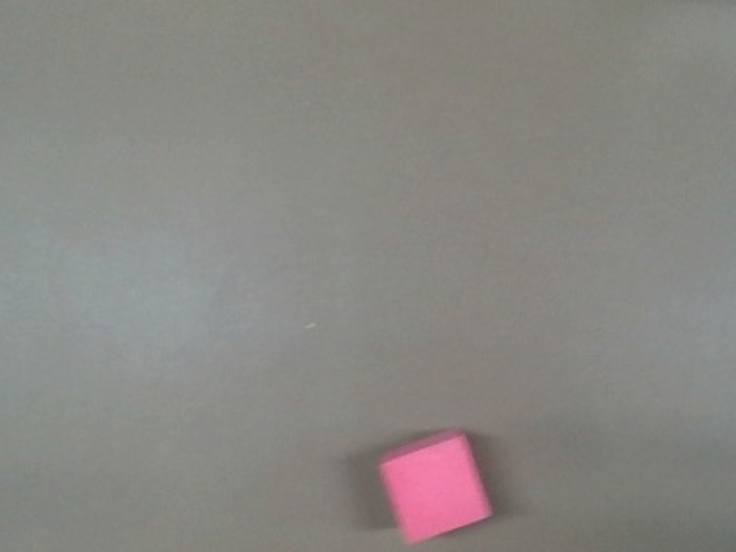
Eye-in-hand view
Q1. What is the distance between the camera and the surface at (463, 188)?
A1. 58.9 cm

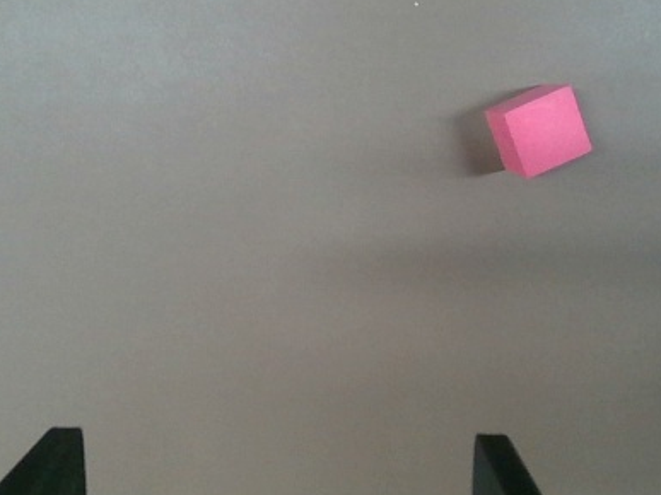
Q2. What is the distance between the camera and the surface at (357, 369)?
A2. 65.5 cm

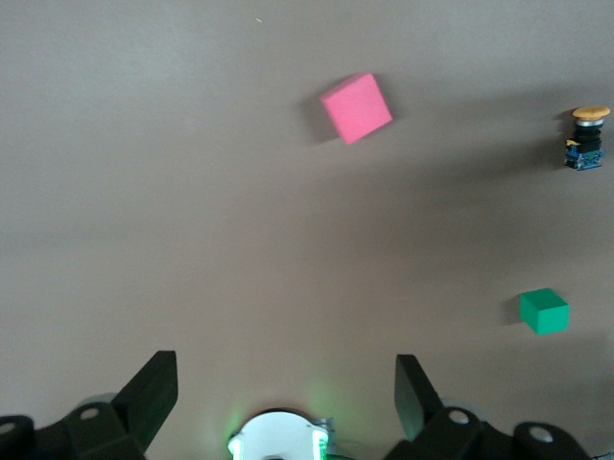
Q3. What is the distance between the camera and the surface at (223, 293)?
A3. 58.6 cm

